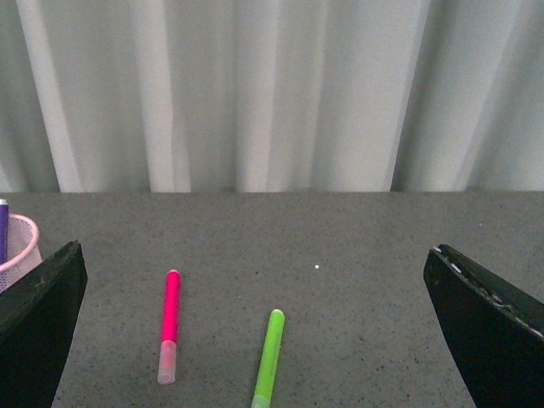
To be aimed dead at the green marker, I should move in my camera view down.
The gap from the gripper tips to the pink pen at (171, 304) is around 36.2 centimeters.
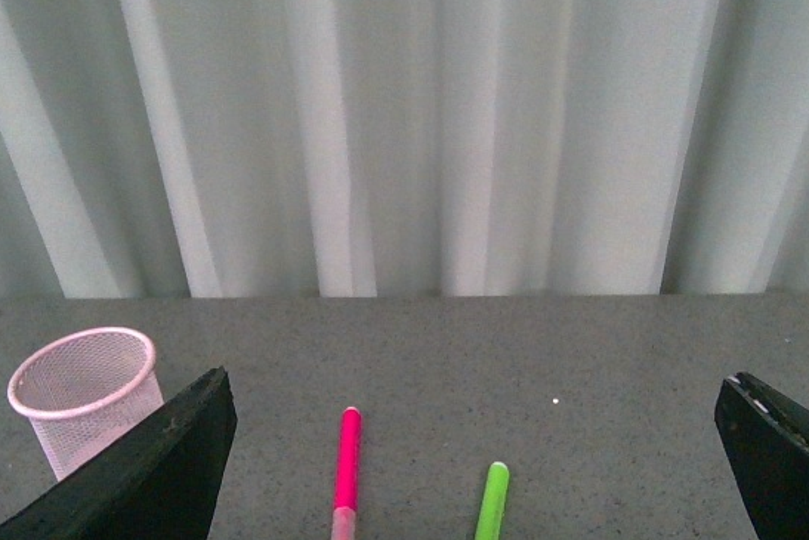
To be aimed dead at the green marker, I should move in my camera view down.
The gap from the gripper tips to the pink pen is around 35.1 centimeters.
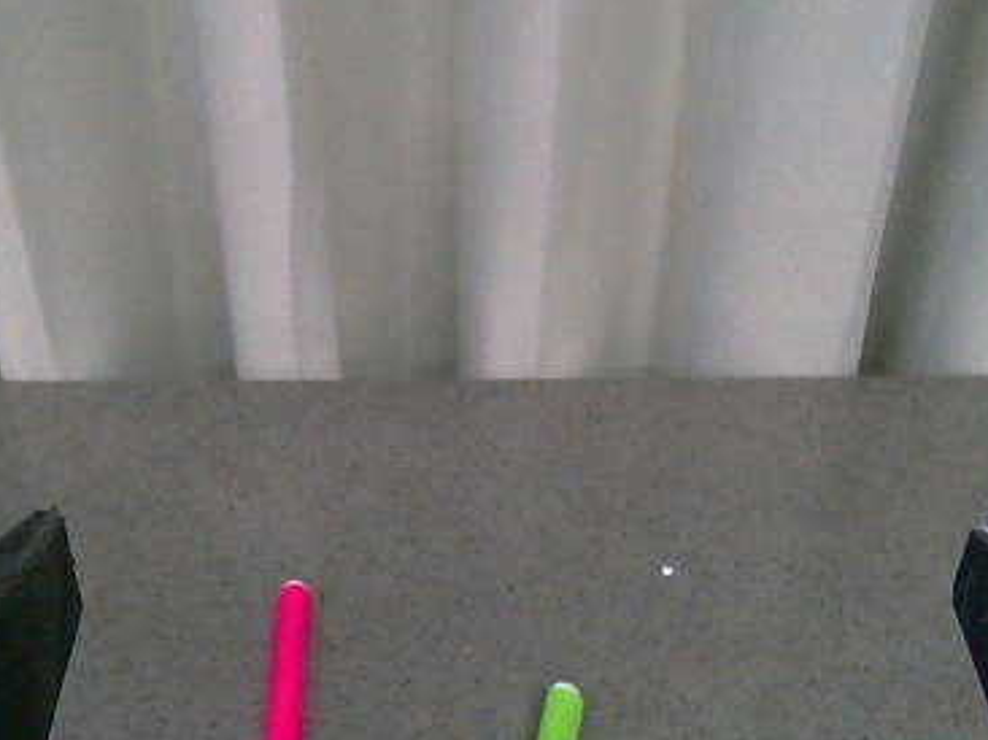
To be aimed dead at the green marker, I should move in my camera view down.
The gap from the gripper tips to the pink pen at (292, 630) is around 37.6 centimeters.
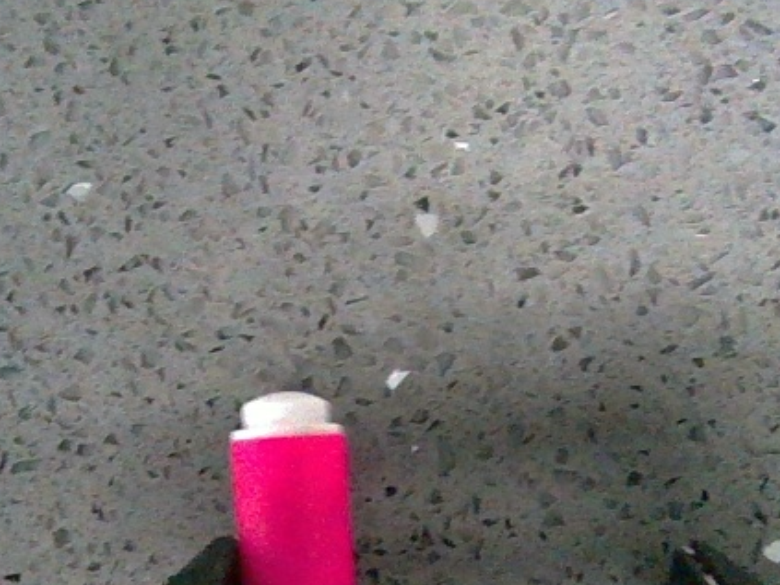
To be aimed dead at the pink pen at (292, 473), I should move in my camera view up.
